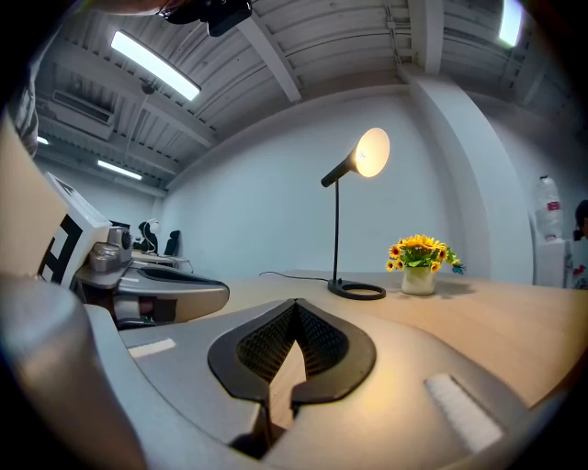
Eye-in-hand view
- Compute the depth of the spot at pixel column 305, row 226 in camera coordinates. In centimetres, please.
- The spot at pixel column 305, row 226 sits about 117.8 centimetres away.
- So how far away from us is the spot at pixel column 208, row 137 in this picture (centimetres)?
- 217.5 centimetres from the camera.
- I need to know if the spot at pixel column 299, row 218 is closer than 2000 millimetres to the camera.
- yep
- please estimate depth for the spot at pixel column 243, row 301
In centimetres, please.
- 31.3 centimetres, roughly.
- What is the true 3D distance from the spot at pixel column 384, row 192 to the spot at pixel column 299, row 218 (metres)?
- Close to 0.731 metres.
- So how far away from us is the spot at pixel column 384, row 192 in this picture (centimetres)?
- Approximately 92.2 centimetres.
